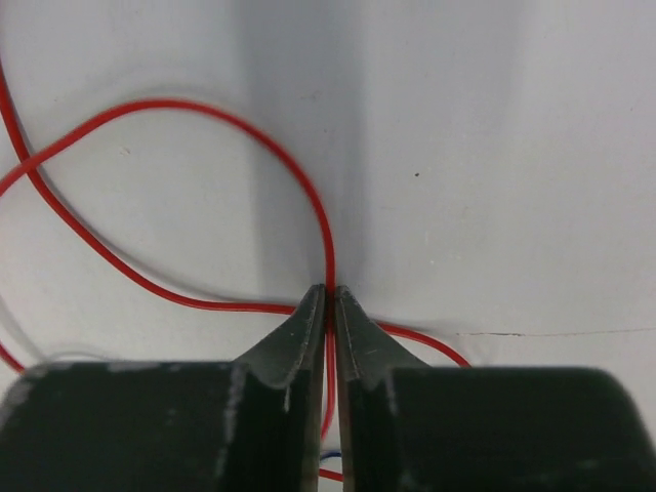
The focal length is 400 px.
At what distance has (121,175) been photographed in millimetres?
138

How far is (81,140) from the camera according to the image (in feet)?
0.436

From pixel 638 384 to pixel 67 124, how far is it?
0.243 m

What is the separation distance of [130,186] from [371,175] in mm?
84

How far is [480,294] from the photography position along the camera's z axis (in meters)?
0.153

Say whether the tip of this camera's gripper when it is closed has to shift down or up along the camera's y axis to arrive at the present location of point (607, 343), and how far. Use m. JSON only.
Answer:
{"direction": "down", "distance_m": 0.022}

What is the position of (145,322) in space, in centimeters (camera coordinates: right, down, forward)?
(-7.8, 3.1, 16.6)

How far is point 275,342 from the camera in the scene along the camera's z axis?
91 millimetres

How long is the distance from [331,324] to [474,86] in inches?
3.26

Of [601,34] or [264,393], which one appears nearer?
[264,393]

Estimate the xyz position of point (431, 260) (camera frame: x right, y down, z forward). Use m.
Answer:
(0.036, 0.004, 0.148)

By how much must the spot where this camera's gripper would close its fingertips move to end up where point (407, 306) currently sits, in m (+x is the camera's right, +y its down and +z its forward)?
(0.030, 0.006, 0.008)

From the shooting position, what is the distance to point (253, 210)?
0.465ft

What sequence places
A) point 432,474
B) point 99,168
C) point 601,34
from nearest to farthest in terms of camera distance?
point 432,474 < point 601,34 < point 99,168

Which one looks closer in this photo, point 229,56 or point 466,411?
point 466,411

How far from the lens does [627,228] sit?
0.139 m

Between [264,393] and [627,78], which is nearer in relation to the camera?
[264,393]

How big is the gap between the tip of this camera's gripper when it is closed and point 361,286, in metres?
0.013

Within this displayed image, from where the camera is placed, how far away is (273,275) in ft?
0.502

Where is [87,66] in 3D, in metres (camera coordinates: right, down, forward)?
(-0.076, -0.056, 0.122)

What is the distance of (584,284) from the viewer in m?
0.150

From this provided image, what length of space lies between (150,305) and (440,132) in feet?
0.422

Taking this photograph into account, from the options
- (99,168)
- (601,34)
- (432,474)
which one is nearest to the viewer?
(432,474)

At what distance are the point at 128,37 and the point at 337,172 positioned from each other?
7.5 cm

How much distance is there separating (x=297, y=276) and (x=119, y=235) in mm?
68

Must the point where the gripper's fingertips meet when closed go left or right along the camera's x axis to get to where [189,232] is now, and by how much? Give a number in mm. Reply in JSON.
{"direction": "left", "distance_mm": 51}

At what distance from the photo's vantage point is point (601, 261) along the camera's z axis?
14.5cm
